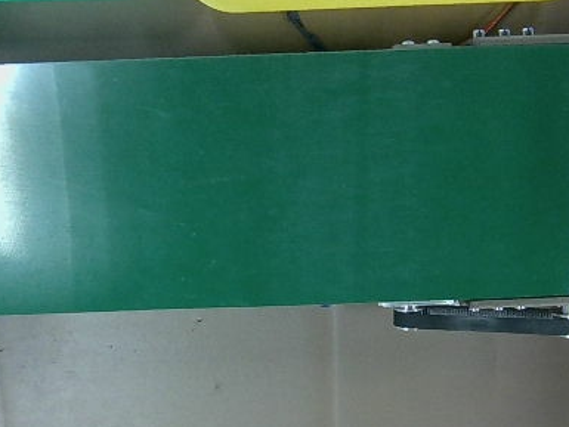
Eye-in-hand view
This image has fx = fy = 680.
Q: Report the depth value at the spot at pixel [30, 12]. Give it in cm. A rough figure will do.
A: Its depth is about 47 cm.
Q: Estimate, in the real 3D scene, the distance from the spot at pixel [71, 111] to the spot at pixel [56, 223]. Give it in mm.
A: I get 67 mm.
